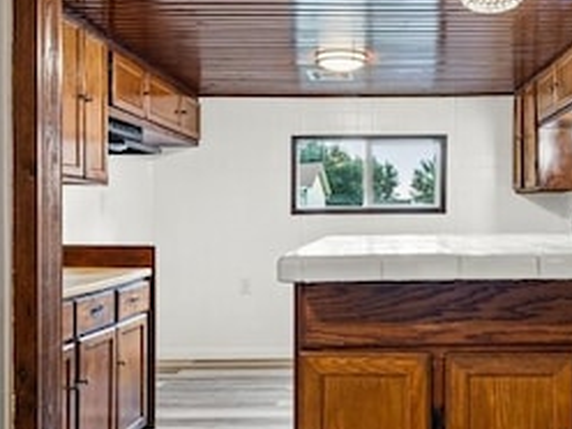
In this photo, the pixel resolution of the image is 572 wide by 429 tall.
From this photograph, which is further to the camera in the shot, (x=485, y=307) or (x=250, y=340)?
(x=250, y=340)

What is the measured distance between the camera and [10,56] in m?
2.60

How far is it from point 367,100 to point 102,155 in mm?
2780

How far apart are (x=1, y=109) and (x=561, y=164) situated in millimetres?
3213

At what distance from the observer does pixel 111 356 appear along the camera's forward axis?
3.85 metres

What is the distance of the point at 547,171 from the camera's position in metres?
5.06

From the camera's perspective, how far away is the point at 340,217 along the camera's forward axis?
651 centimetres

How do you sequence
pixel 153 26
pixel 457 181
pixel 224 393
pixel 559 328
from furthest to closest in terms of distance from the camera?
pixel 457 181
pixel 224 393
pixel 153 26
pixel 559 328

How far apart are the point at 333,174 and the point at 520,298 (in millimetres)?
4849

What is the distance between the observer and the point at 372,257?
1663mm

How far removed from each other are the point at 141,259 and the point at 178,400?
3.94 ft

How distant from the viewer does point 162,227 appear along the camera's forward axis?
6631 mm

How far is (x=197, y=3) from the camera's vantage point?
3.70m

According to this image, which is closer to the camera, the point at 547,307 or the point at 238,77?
the point at 547,307

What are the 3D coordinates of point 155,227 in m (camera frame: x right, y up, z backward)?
(-0.96, -0.10, -6.63)

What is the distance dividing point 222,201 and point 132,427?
8.66 ft

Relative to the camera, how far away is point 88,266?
178 inches

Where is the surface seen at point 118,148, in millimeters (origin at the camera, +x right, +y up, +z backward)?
(-1003, 398, -5403)

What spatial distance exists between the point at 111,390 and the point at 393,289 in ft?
7.94

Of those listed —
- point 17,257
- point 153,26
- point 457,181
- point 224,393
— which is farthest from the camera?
point 457,181

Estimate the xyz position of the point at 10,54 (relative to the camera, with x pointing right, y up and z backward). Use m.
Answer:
(-0.79, 0.46, -2.60)

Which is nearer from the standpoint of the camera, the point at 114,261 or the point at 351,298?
the point at 351,298

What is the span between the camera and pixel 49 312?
2.66m
